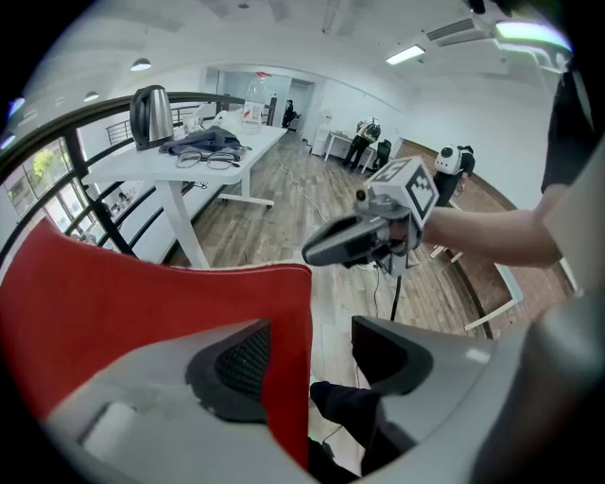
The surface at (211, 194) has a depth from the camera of 1.221 meters.
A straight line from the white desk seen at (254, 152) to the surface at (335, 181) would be 2.455 meters long.
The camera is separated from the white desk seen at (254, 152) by 0.341 meters.
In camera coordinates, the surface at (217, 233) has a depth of 1.056 meters.
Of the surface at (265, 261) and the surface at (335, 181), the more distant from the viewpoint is the surface at (335, 181).
